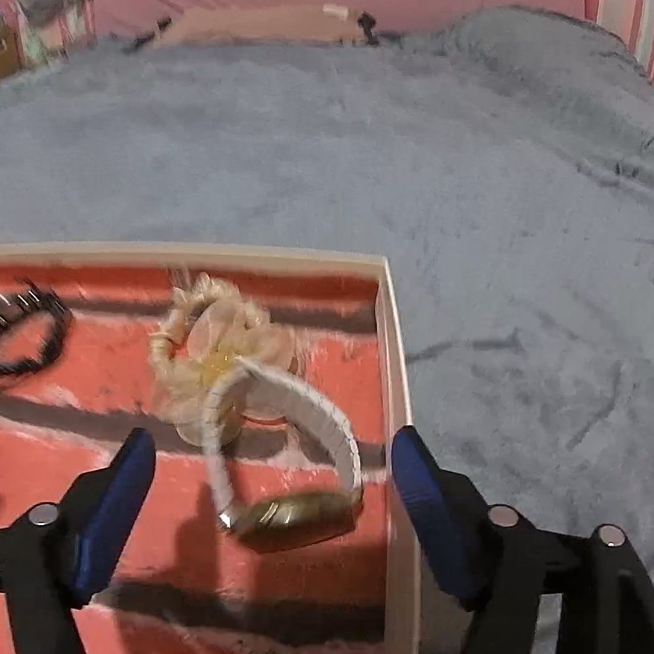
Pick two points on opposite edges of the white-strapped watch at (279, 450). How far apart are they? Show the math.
Physical size ≈ 5.9 cm
Edge pixels: (206, 462), (354, 438)
Apparent size = √((354 − 206)² + (462 − 438)²) = 150 px
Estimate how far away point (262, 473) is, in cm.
17.2
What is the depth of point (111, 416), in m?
0.193
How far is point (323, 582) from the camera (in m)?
0.138
